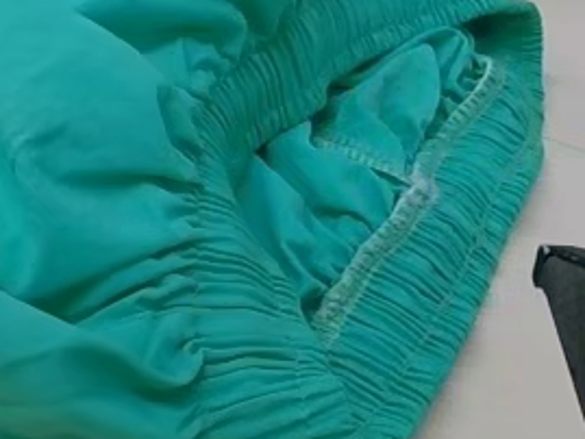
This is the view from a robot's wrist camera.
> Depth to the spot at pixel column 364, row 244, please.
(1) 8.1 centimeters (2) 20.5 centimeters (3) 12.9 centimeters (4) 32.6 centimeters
(2)
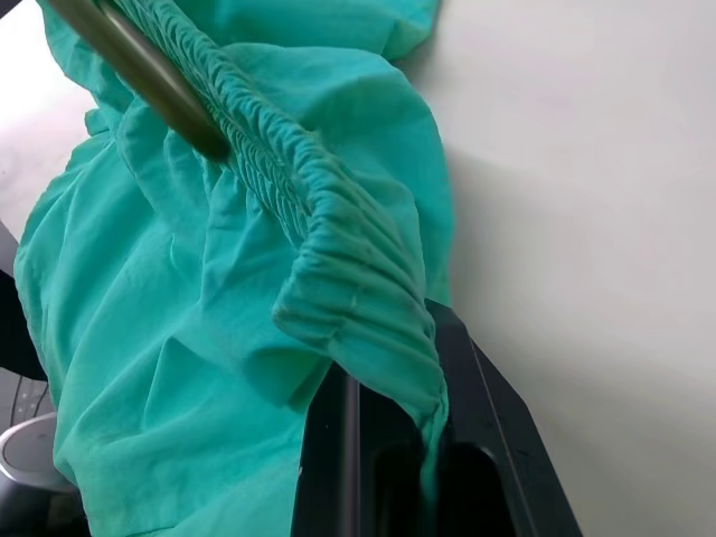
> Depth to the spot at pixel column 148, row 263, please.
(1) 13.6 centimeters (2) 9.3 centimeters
(1)
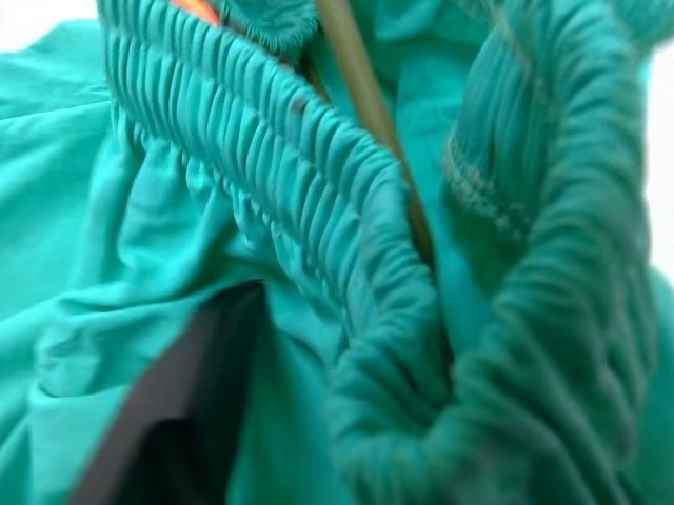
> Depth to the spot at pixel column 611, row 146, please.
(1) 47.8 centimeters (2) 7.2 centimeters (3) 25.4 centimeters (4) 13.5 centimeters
(2)
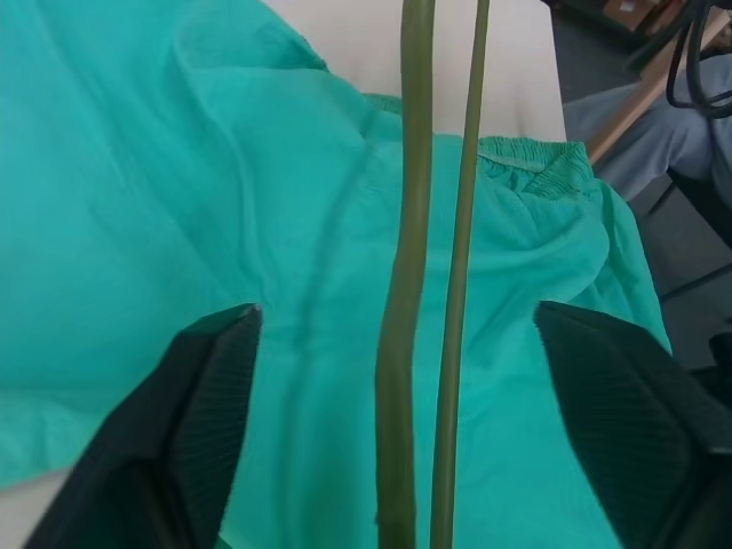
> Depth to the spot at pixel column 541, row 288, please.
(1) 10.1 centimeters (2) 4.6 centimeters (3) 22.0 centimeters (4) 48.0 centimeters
(3)
